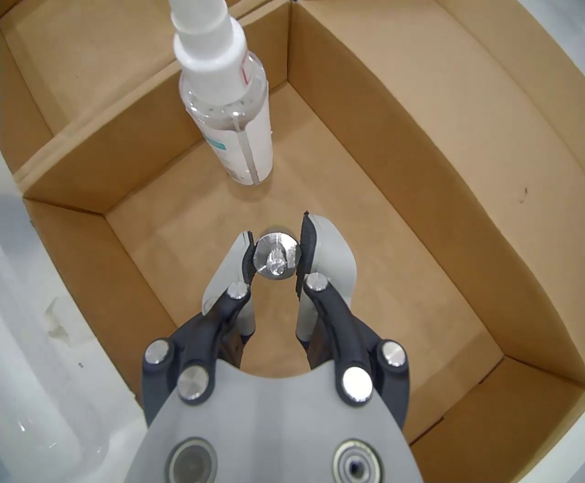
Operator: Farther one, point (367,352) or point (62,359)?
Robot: Point (62,359)
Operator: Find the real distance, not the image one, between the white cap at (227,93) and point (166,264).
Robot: 14.8cm
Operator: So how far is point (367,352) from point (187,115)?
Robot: 18.5cm
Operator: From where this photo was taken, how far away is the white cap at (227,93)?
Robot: 8.6cm
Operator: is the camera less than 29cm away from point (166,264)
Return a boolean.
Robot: True
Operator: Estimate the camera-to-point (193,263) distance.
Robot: 18.3cm
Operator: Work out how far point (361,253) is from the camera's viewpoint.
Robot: 18.3cm
